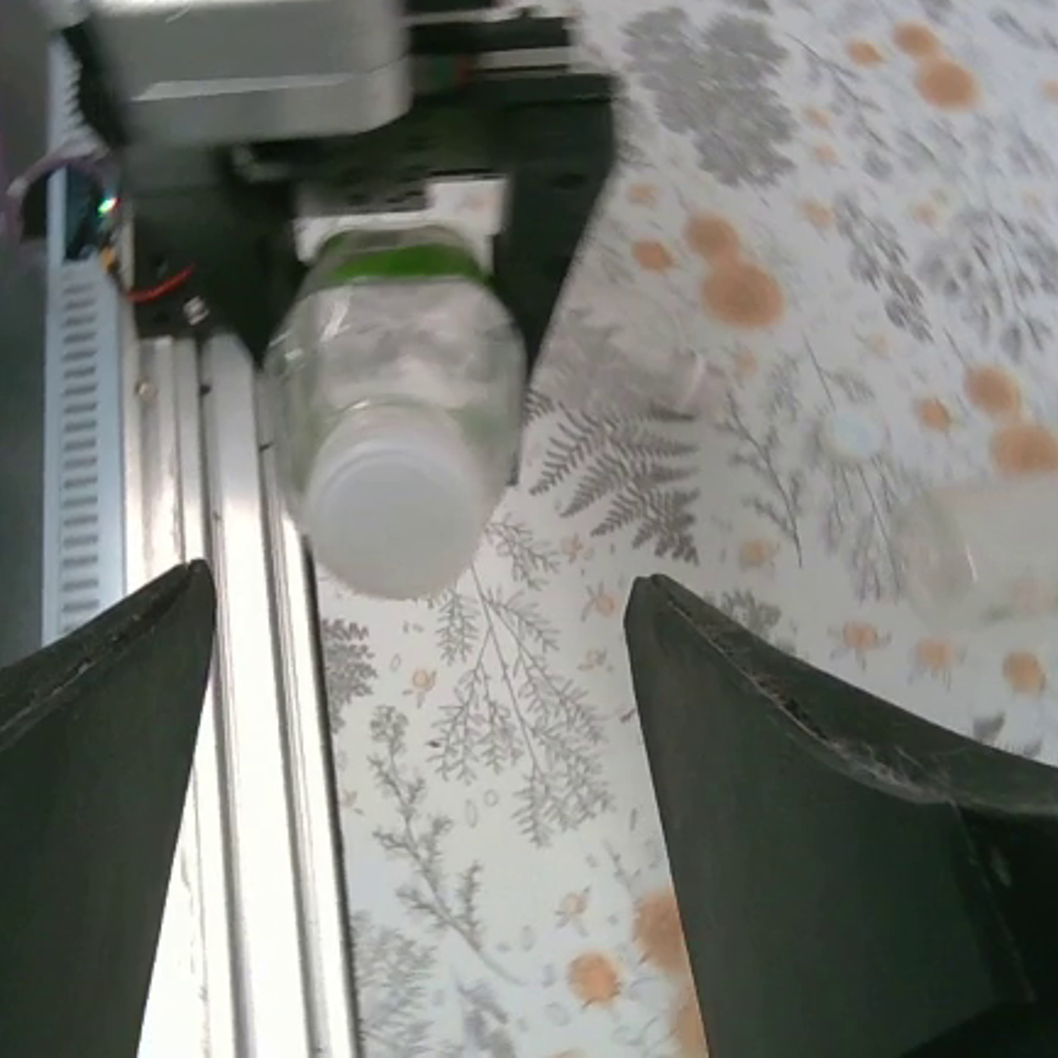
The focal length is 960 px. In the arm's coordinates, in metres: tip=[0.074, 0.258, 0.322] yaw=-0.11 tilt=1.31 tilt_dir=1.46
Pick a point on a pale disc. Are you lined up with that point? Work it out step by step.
Pale disc: at (389, 509)
Spot straight below the gripper: (422, 806)
Error right in the picture: about -0.006 m
Error up in the picture: about 0.018 m
Picture right, in the arm's axes = (cos(yaw), sin(yaw)) = (cos(-0.11), sin(-0.11)) = (0.994, -0.110)
Picture up, in the arm's axes = (-sin(yaw), cos(yaw)) = (0.110, 0.994)
Move = error right * picture right + error up * picture up = -0.006 * (0.994, -0.110) + 0.018 * (0.110, 0.994) = (-0.004, 0.019) m
Target = tip + move = (0.074, 0.258) + (-0.004, 0.019) = (0.070, 0.277) m
Length of the move = sqrt((-0.004)^2 + 0.019^2) = 0.019 m
Lined up (within 0.02 m)? 0.019 < 0.02, so yes
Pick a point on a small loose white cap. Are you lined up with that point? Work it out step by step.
Small loose white cap: at (849, 438)
Spot straight below the gripper: (422, 806)
Error right in the picture: about 0.223 m
Error up in the picture: about 0.185 m
Picture right, in the arm's axes = (cos(yaw), sin(yaw)) = (cos(-0.11), sin(-0.11)) = (0.994, -0.110)
Picture up, in the arm's axes = (-sin(yaw), cos(yaw)) = (0.110, 0.994)
Move = error right * picture right + error up * picture up = 0.223 * (0.994, -0.110) + 0.185 * (0.110, 0.994) = (0.242, 0.159) m
Target = tip + move = (0.074, 0.258) + (0.242, 0.159) = (0.316, 0.417) m
Length of the move = sqrt(0.242^2 + 0.159^2) = 0.290 m
Lined up (within 0.02 m)? 0.290 >= 0.02, so no
